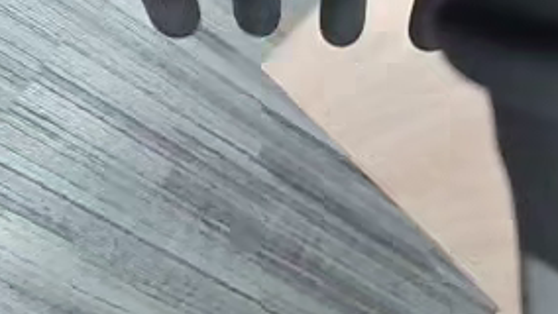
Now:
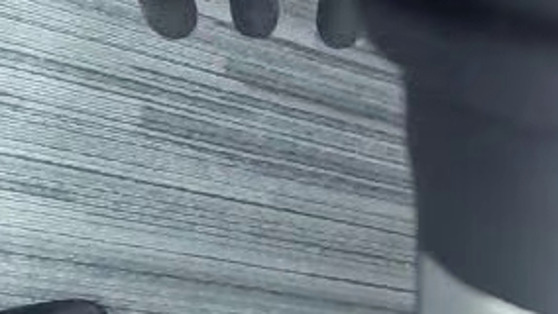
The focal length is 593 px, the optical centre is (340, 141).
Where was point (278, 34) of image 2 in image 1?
[318, 136]
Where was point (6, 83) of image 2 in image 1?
[53, 110]
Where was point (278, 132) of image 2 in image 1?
[289, 230]
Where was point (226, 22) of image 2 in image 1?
[275, 112]
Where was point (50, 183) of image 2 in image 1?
[57, 218]
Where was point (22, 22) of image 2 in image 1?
[88, 58]
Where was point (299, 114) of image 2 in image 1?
[315, 220]
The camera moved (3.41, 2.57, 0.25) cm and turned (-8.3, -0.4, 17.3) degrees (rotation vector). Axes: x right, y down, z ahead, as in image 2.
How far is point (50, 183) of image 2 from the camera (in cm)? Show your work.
Same point in image 1: (57, 218)
Lens distortion: small
Corrected for the turn = (57, 218) rotated by (8.3, 0.4, -17.3) degrees = (89, 211)
Disparity in x = 89 - 50 = 39 px
Pixels from centre = 89 - 340 = -251 px
Depth = (focal length * move right - pixels from centre * move ahead) / disparity = (593 * 3.41 - (-251) * 0.25) / 39 = (2022.13 - (-62.75)) / 39 = 2084.88 / 39 = 53.5 cm
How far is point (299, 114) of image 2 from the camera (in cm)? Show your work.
Same point in image 1: (315, 220)
Lens distortion: small
Corrected for the turn = (315, 220) rotated by (8.3, 0.4, -17.3) degrees = (331, 138)
Disparity in x = 331 - 299 = 32 px
Pixels from centre = 331 - 340 = -9 px
Depth = (focal length * move right - pixels from centre * move ahead) / disparity = (593 * 3.41 - (-9) * 0.25) / 32 = (2022.13 - (-2.25)) / 32 = 2024.38 / 32 = 63.3 cm
